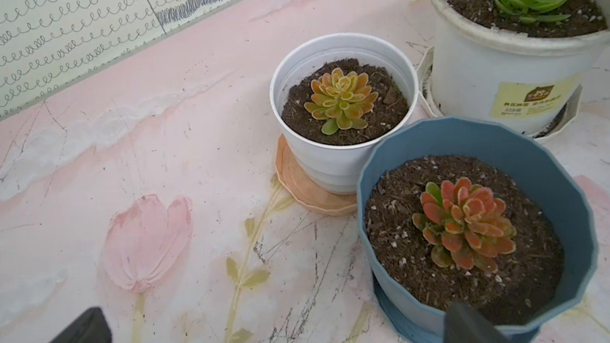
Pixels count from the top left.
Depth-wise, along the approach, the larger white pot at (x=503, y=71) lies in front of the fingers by 22.7 centimetres.
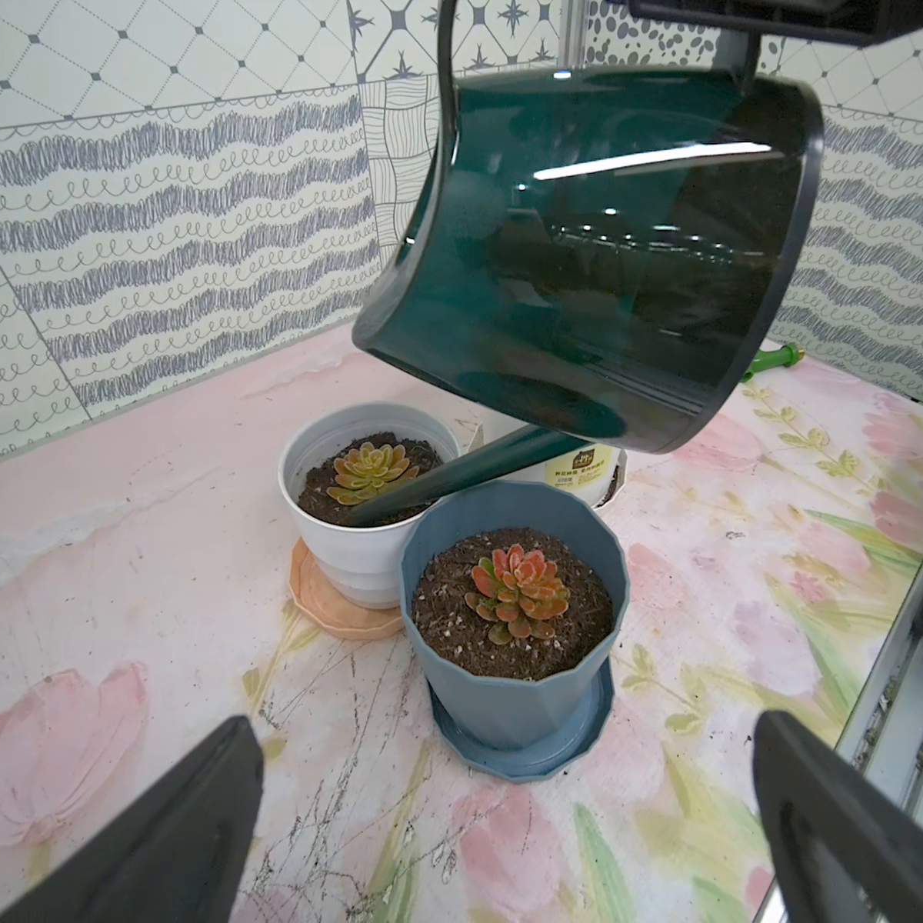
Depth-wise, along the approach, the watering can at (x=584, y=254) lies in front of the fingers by 14.1 centimetres.
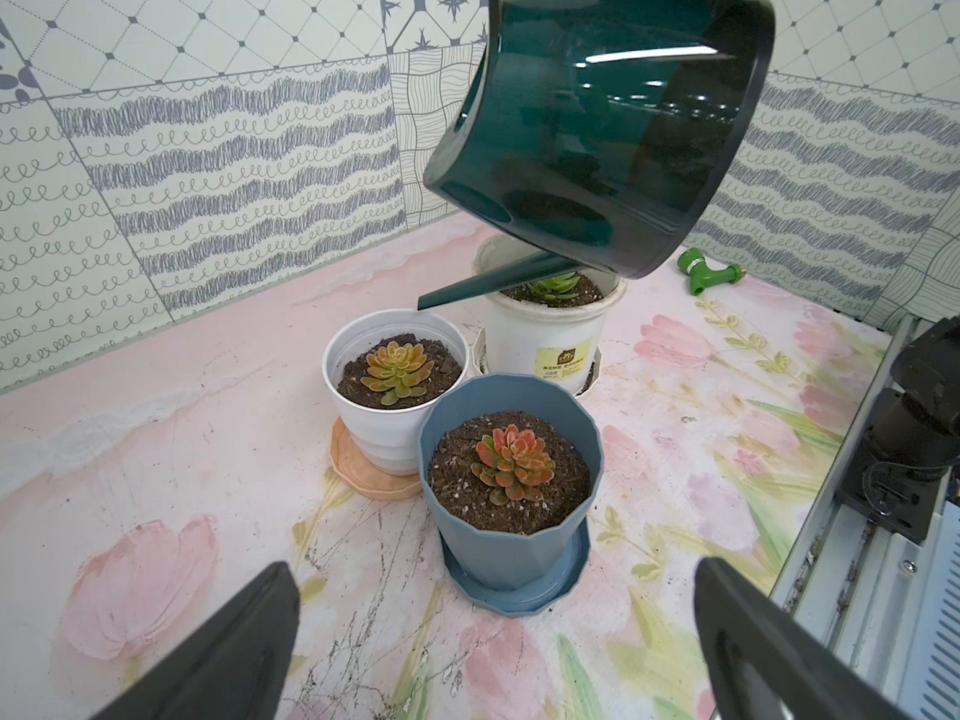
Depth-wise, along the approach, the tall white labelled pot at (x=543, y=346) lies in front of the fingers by 32.2 centimetres.
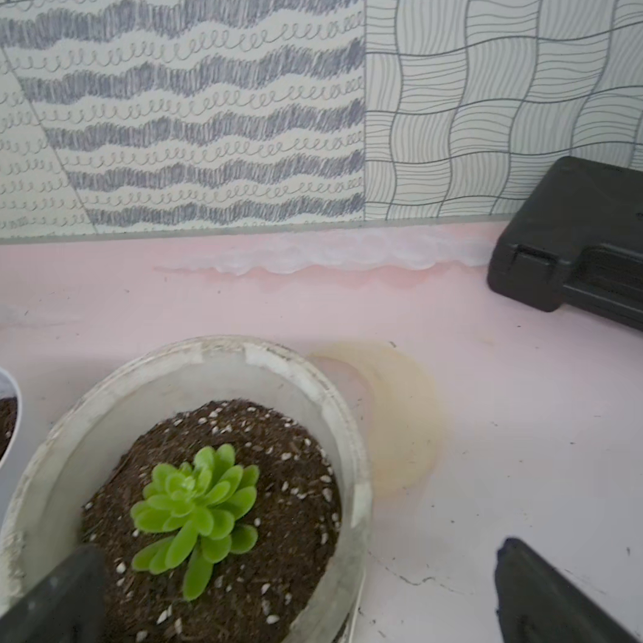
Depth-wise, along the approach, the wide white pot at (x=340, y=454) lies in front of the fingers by 8.8 centimetres.
